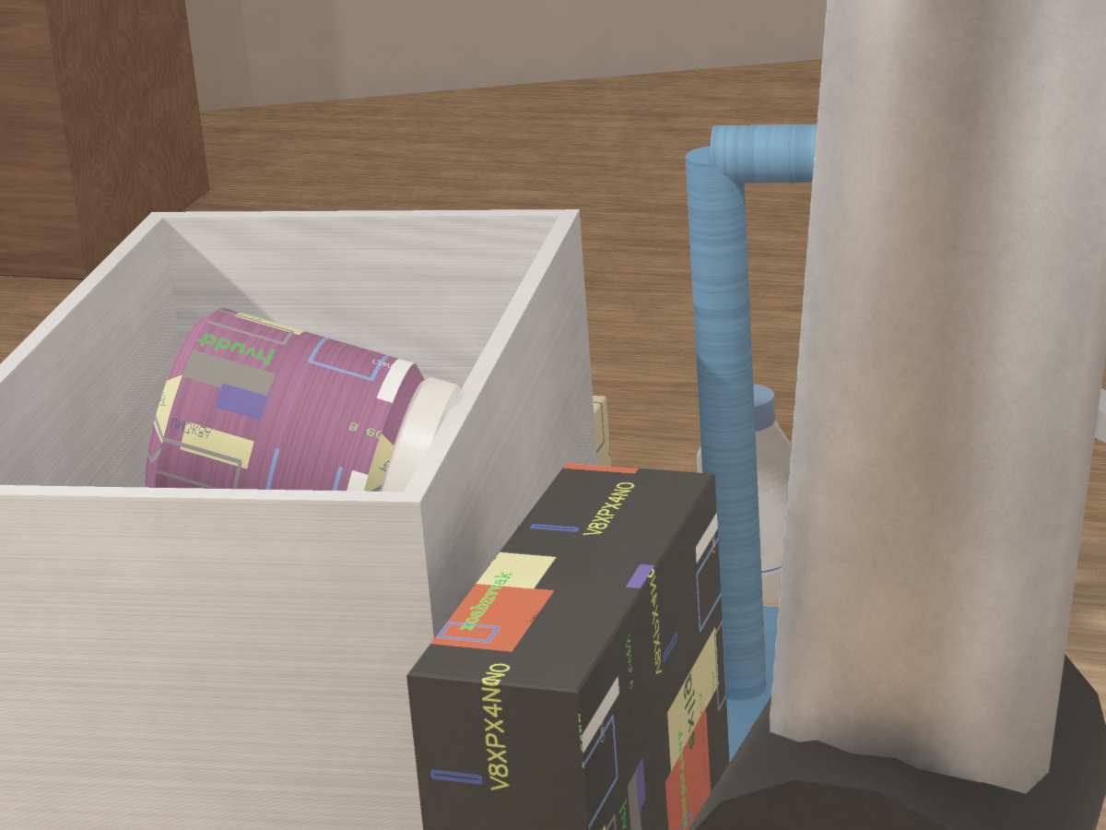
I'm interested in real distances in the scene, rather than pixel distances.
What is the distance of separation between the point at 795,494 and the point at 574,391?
0.458m

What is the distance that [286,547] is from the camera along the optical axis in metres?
0.878

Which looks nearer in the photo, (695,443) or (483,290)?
(483,290)

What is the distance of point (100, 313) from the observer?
1.089 metres

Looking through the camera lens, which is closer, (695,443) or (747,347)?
(747,347)

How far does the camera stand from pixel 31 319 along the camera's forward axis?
351.7 cm

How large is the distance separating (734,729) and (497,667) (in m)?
0.337

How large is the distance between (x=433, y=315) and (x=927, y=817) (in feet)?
1.783

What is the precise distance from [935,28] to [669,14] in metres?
3.845

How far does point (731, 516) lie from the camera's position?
1.102 metres

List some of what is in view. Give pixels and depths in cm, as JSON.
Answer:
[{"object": "jar", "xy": [289, 412], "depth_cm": 91.9}]

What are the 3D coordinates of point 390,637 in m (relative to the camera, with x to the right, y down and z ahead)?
(-0.056, 0.077, 0.885)

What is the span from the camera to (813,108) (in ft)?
13.662

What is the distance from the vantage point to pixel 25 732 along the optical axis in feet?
3.055

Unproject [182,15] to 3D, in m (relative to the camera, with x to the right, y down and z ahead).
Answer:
(-0.561, -0.606, 3.866)

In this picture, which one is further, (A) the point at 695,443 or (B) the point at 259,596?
(A) the point at 695,443

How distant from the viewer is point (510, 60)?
4.402 meters

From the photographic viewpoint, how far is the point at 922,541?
0.643 metres
